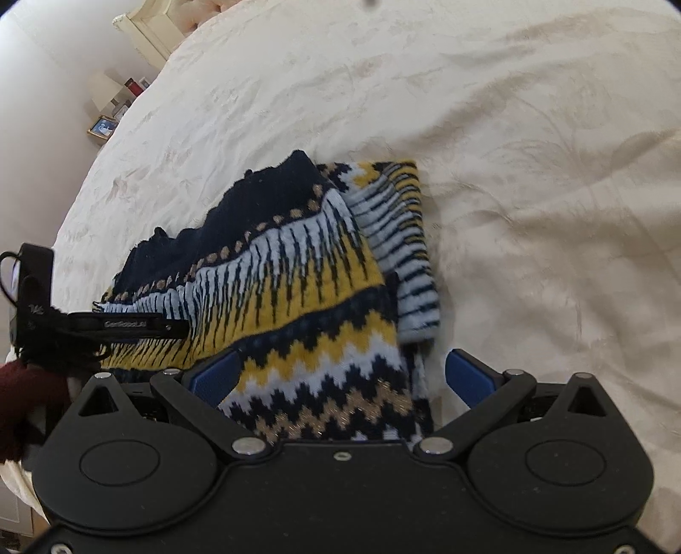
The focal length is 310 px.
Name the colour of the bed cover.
Cream

Do you think the spot at [453, 331] or the spot at [508, 401] is closer to the camera?
the spot at [508, 401]

How long would a straight line from the spot near [400, 256] to the spot at [583, 467] be?
approximately 167mm

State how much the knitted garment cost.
Can't tell from the photo

Does the camera see the spot near [400, 256] from a shorter distance than the spot at [568, 415]? Write 1 for yes and 0 for no.
0

From the camera's point of view, which is nearer: the sweater near [298, 290] or the spot at [583, 467]?
the spot at [583, 467]

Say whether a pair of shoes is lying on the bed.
No, there are no shoes

